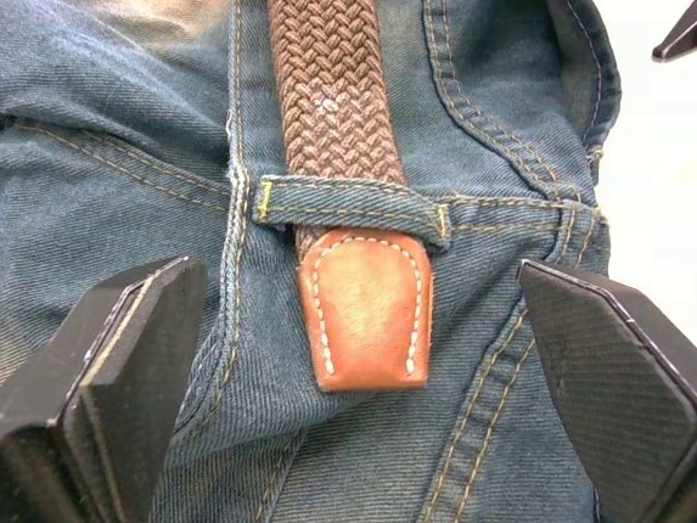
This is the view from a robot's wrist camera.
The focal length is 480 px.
Query: What distance is there between the shorts at (x=96, y=118) and the belt at (x=329, y=95), in centimetres? Round it.
Result: 6
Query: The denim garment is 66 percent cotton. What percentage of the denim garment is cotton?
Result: 66 percent
Query: I'm trying to figure out how much farther back the belt at (x=329, y=95) is than the surface at (x=672, y=484). Any idea, in centimetres? Round it.
Result: 7
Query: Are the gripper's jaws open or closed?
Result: Open
Query: Say the depth of the surface at (x=134, y=485). (Unit: centimetres) Round it.
Result: 7
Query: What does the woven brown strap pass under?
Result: It passes under a denim loop with yellowish stitching.
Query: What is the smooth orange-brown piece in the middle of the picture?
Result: It is a leather tip with pale stitching along its edge.
